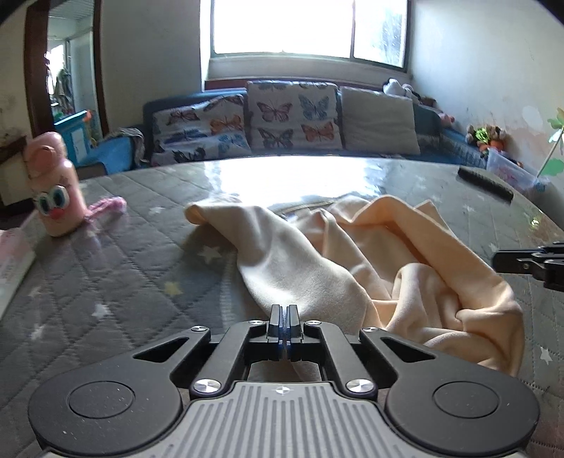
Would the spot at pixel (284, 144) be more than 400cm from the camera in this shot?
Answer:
no
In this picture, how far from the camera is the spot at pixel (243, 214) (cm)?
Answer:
27.1cm
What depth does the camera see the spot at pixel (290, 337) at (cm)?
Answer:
10.7cm
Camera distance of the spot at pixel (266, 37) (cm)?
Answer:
188.0cm
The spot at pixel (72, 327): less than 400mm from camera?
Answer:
yes
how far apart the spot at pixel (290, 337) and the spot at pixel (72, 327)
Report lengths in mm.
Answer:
218mm
